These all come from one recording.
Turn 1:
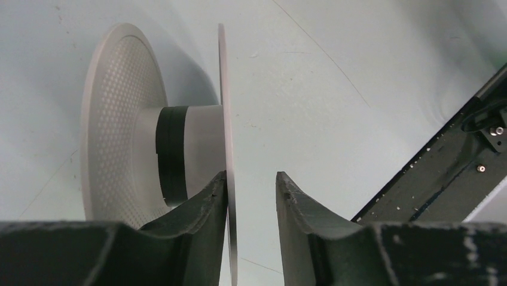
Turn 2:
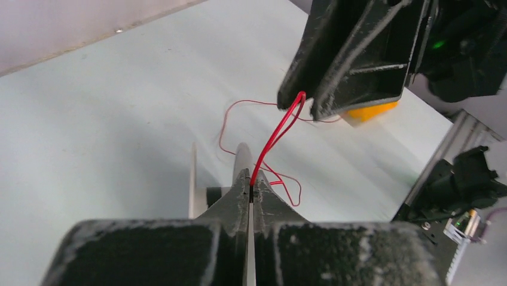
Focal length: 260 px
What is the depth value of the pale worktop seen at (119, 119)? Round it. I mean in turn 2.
0.49 metres or so.
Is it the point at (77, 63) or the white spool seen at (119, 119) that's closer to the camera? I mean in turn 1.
That would be the white spool seen at (119, 119).
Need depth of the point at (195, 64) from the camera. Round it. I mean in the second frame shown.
About 0.60 metres from the camera.
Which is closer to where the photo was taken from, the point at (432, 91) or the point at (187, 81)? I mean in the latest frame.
I'd say the point at (432, 91).
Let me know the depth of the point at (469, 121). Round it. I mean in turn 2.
Maybe 0.67 metres.
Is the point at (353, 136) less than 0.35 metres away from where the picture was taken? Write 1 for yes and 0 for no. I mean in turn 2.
0
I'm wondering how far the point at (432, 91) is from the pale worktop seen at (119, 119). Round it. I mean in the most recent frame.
Around 0.50 metres, point to point.
